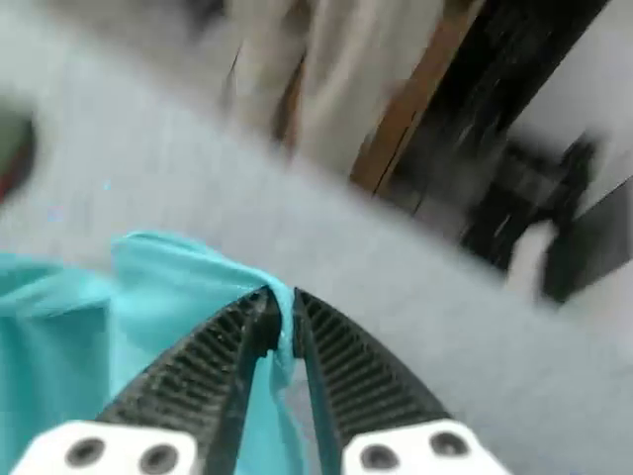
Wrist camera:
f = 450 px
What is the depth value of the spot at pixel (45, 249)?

I'd estimate 40.8 cm.

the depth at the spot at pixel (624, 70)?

Close to 110.2 cm.

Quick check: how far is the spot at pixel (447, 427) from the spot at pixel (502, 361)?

I'd say 38.5 cm.

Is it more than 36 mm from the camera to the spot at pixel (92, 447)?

yep

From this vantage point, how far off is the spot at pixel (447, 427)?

Estimated at 7.7 cm.

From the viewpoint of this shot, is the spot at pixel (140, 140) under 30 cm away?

nope

